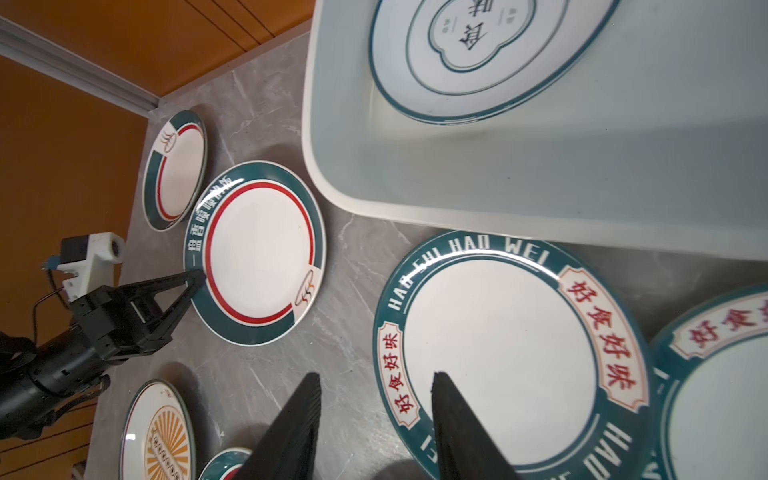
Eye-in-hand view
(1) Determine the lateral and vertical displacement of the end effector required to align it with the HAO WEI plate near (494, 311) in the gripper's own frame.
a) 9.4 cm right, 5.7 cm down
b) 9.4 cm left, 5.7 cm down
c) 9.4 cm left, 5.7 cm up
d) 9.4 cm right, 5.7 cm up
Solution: a
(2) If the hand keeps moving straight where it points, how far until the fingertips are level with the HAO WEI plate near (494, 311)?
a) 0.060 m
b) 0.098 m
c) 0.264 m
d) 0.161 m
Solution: b
